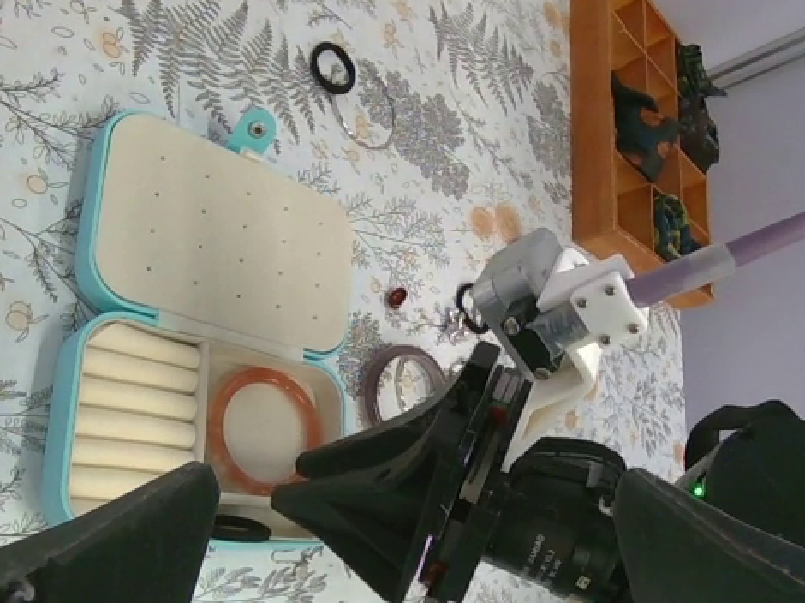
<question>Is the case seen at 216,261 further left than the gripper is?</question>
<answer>yes</answer>
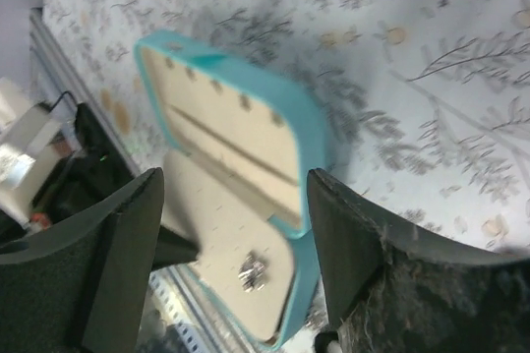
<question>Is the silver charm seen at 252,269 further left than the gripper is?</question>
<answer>no</answer>
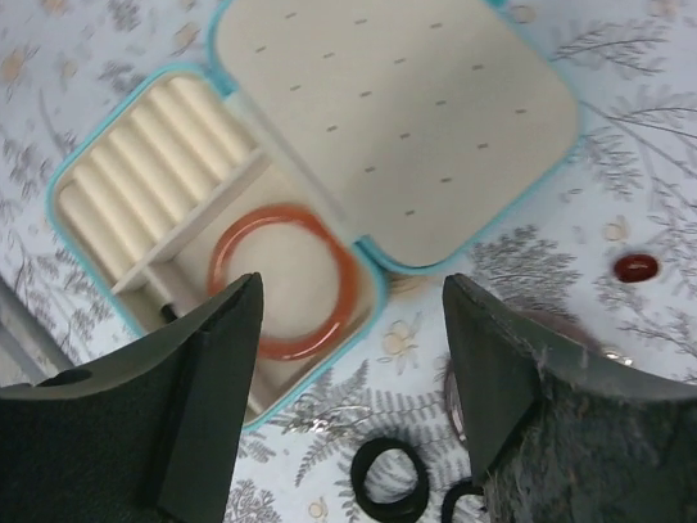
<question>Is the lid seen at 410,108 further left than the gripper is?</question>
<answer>no</answer>
